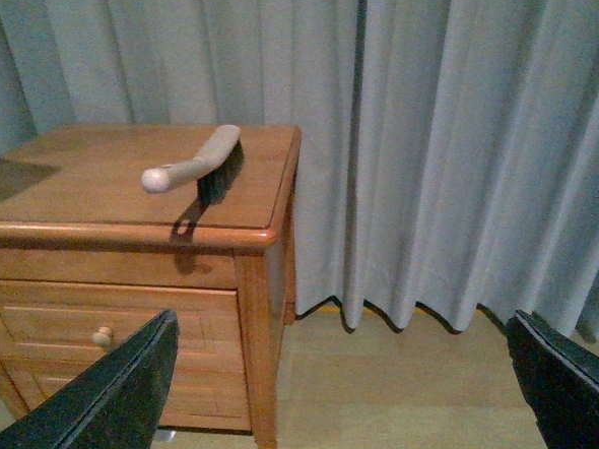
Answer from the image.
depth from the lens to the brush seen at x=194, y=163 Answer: Around 433 mm
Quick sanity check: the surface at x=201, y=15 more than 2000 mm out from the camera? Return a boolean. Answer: False
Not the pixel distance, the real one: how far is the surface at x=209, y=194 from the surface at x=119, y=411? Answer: Around 447 mm
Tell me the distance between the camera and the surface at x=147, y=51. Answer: Around 753 mm
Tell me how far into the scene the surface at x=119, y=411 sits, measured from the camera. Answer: Around 74 mm
